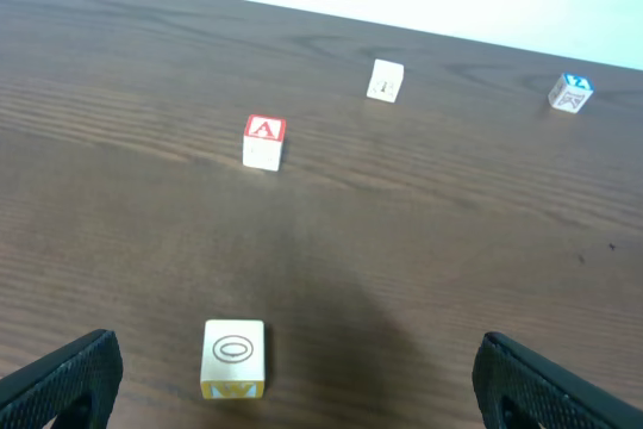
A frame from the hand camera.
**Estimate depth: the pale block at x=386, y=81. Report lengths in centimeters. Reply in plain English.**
The camera is separated from the pale block at x=386, y=81 by 39.4 centimeters.

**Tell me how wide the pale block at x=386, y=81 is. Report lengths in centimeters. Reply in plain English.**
To grasp the pale block at x=386, y=81, the gripper must open about 3.2 centimeters.

